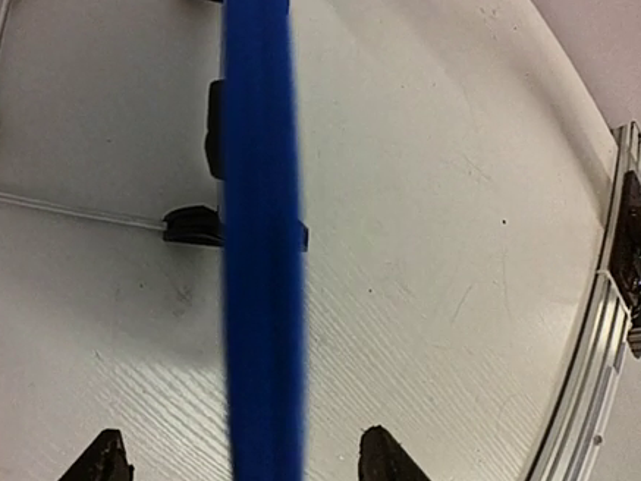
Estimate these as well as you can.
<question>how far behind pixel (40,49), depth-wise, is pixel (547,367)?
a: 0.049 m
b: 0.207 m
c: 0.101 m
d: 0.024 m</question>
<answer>b</answer>
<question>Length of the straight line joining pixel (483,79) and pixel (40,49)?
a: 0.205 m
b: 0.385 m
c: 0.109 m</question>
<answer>b</answer>
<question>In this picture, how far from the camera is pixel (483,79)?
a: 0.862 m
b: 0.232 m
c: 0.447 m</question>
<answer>c</answer>
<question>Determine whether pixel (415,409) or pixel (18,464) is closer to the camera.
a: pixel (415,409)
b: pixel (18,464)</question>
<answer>b</answer>
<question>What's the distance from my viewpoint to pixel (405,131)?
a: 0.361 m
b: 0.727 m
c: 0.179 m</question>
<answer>a</answer>
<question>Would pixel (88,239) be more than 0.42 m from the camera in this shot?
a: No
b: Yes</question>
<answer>a</answer>
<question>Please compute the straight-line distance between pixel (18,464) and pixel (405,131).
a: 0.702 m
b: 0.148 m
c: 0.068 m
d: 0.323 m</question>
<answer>d</answer>
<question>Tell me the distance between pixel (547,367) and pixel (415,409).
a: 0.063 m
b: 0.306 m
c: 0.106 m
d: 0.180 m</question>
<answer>d</answer>
